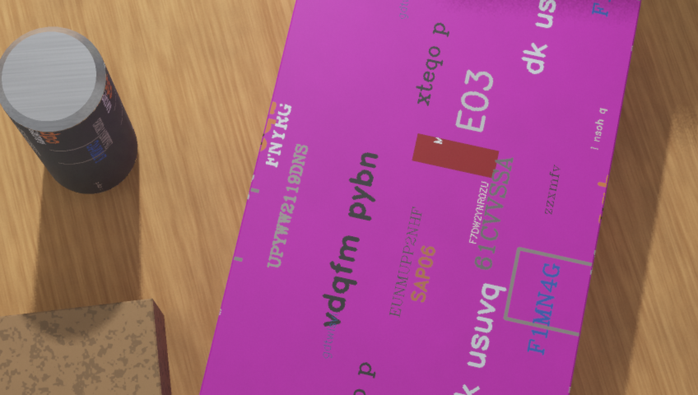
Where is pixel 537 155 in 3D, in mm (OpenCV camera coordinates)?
(101, -23, 753)

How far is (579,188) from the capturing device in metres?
0.750

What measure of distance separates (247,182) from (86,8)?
14.1 centimetres

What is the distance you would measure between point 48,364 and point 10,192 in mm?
125

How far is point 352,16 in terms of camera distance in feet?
2.524

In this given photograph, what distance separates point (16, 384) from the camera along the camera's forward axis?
0.716m

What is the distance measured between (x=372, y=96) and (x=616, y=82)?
0.434ft

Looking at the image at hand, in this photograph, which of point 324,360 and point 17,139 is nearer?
point 324,360

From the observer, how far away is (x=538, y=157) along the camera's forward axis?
2.471ft

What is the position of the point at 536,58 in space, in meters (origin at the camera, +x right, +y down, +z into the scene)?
(0.101, -0.075, 0.766)

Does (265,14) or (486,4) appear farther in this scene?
(265,14)

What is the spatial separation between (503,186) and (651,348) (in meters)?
0.130

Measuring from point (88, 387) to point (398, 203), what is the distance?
185 mm

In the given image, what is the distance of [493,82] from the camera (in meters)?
0.762

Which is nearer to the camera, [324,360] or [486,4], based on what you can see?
[324,360]

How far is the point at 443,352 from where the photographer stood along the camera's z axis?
2.387 ft

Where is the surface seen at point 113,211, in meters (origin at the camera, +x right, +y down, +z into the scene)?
(-0.133, 0.008, 0.798)

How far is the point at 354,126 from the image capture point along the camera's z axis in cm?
75.5

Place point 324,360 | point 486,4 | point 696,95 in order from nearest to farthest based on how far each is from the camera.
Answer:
point 324,360 < point 486,4 < point 696,95

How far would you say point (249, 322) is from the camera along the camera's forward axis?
72.9 centimetres

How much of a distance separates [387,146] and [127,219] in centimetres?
15.7

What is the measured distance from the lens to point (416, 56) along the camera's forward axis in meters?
0.765

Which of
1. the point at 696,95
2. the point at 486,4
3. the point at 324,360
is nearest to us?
the point at 324,360
